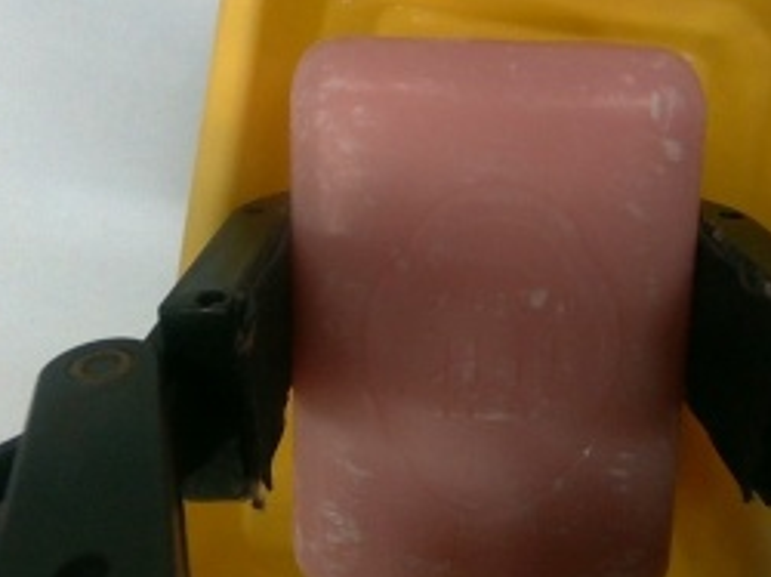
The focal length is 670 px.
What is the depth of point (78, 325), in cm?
13.9
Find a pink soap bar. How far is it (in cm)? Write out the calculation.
Location: (494, 158)
Opposite edges: (297, 310), (686, 310)
Size in pixels = 686 − 297 = 389 px
Actual size ≈ 4.4 cm
Depth = focal length × actual size / size in pixels = 670 × 4.4 / 389 = 7.6 cm
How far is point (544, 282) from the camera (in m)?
0.072
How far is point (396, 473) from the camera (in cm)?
7.7
